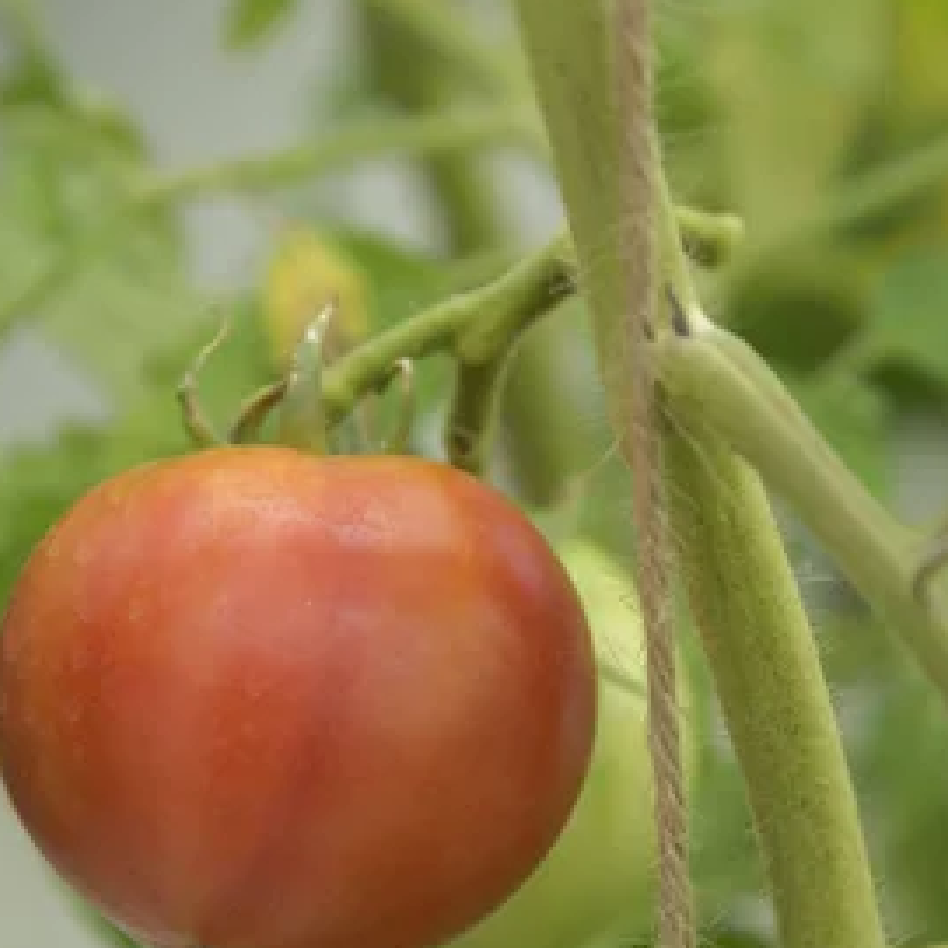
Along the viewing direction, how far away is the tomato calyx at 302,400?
About 43.1 centimetres
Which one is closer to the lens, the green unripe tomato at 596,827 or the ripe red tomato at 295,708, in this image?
The ripe red tomato
